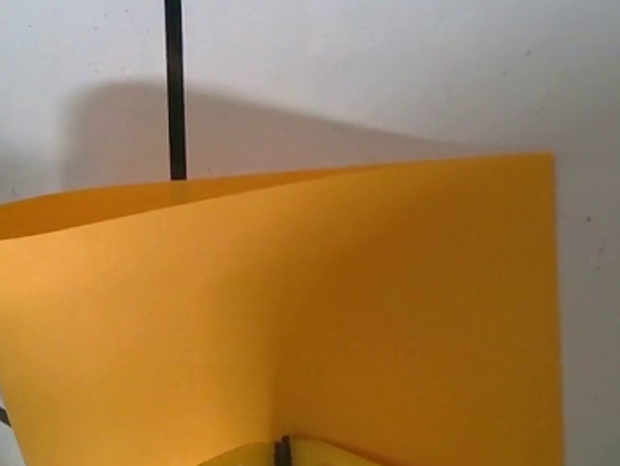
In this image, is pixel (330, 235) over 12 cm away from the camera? No
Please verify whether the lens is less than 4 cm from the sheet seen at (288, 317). No
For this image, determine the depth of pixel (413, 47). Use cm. That's 7.4 cm.
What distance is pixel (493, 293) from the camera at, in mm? I'd say 71 mm.
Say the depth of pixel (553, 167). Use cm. I'd estimate 6.6 cm.
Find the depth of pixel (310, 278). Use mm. Maybe 82 mm.
